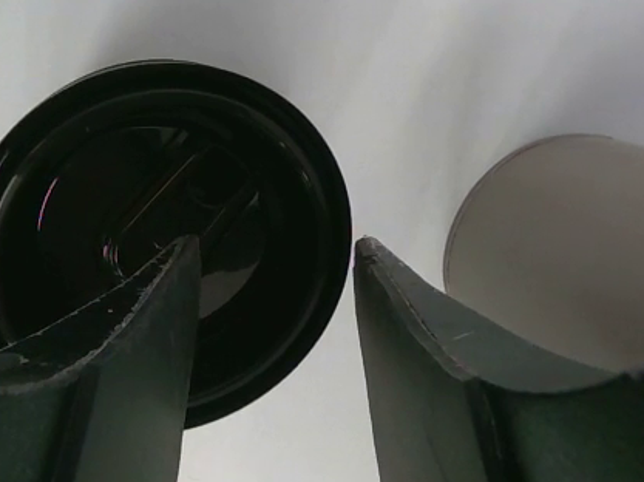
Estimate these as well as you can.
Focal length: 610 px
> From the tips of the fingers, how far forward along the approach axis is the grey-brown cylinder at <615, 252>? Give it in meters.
0.007
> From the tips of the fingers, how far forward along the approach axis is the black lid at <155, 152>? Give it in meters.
0.019
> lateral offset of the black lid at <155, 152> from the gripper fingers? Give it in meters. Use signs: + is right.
-0.030
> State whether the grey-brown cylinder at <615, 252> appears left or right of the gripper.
right
